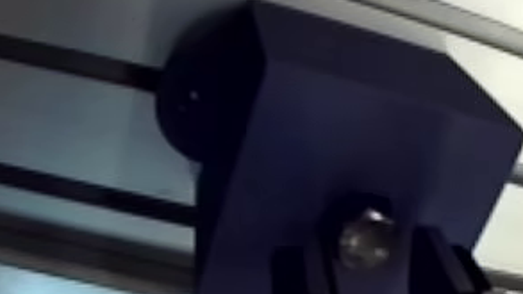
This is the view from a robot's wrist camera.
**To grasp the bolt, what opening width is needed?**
15 millimeters

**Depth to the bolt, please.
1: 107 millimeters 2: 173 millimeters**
2: 173 millimeters

